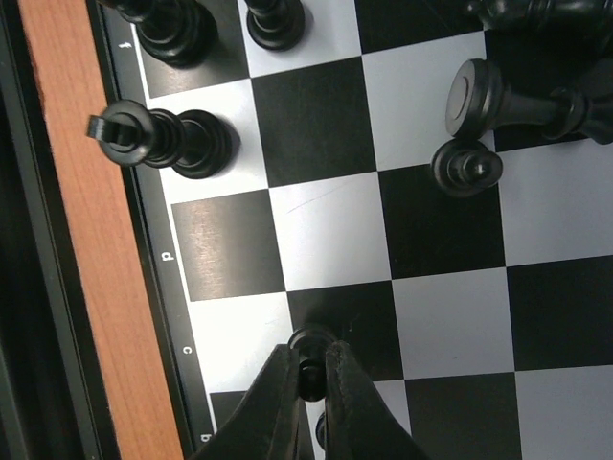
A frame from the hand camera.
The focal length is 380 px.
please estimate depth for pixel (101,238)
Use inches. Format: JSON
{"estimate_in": 5.5}

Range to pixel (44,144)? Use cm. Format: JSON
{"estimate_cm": 15.9}

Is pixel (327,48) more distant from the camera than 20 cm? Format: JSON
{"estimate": false}

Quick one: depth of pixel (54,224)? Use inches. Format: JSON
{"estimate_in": 6.4}

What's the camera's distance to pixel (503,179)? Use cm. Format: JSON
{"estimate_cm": 10.1}

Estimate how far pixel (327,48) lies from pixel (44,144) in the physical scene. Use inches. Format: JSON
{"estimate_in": 5.2}

